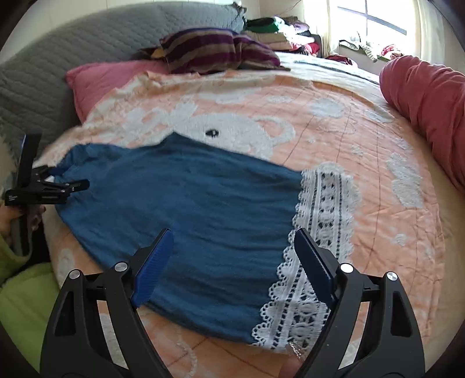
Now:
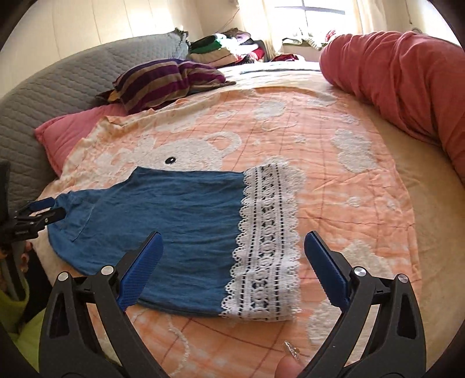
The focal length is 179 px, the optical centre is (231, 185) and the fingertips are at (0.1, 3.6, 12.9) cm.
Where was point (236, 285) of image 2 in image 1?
[274, 311]
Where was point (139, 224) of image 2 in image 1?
[163, 201]
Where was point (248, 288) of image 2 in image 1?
[289, 320]
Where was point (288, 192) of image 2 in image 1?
[348, 211]
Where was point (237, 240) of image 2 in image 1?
[285, 253]
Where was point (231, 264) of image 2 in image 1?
[272, 280]
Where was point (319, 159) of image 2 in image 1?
[375, 180]
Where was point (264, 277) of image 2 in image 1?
[311, 312]
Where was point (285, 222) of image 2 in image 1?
[341, 246]
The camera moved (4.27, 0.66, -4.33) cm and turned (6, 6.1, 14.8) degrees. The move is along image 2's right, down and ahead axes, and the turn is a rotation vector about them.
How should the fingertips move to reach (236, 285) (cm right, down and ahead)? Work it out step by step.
In image 1: (274, 311)
Lens distortion: too large to triangulate
Depth ≈ 14.8 cm
Right of the camera ≈ 0.4 cm
Down from the camera ≈ 9.3 cm
Offset = (right, down, depth) − fingertips = (0.4, 9.3, 14.8) − (0.1, 3.6, 12.9) = (0.3, 5.7, 1.9) cm
Between the fingers? no
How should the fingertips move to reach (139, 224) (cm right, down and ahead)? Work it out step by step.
In image 1: (163, 201)
Lens distortion: too large to triangulate
Depth ≈ 23.4 cm
Right of the camera ≈ -13.5 cm
Down from the camera ≈ 5.7 cm
Offset = (right, down, depth) − fingertips = (-13.5, 5.7, 23.4) − (0.1, 3.6, 12.9) = (-13.6, 2.1, 10.5) cm
Between the fingers? no
